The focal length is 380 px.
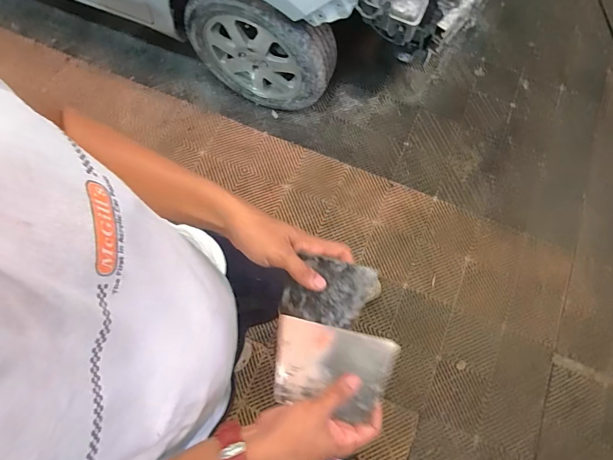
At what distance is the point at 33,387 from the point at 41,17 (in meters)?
2.074

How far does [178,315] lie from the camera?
374 mm

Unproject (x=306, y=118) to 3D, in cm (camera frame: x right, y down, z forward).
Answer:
(0.5, -50.4, 167.6)

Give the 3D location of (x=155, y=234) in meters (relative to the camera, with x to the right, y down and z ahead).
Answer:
(-0.133, 0.003, 0.350)

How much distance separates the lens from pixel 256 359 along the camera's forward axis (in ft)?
4.645

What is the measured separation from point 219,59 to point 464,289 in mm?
1352

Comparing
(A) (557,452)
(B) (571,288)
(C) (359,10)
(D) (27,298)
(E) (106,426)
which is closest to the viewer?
(D) (27,298)

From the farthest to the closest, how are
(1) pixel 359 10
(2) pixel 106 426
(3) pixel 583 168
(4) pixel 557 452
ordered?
1. (3) pixel 583 168
2. (4) pixel 557 452
3. (1) pixel 359 10
4. (2) pixel 106 426

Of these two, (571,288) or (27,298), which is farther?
(571,288)

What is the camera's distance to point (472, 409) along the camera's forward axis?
1.347 m

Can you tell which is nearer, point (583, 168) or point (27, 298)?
point (27, 298)

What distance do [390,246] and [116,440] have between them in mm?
1331

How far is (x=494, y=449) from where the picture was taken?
51.49 inches

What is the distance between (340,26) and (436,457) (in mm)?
1642

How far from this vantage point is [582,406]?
134.5 centimetres

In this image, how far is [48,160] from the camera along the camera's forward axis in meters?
0.261

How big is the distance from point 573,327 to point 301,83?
55.84 inches

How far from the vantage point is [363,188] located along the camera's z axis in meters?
1.585

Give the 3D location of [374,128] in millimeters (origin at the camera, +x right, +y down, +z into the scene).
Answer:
(314, -464, 1670)

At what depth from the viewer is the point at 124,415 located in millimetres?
311

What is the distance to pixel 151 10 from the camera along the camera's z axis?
1.428m

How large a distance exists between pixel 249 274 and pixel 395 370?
0.872 metres
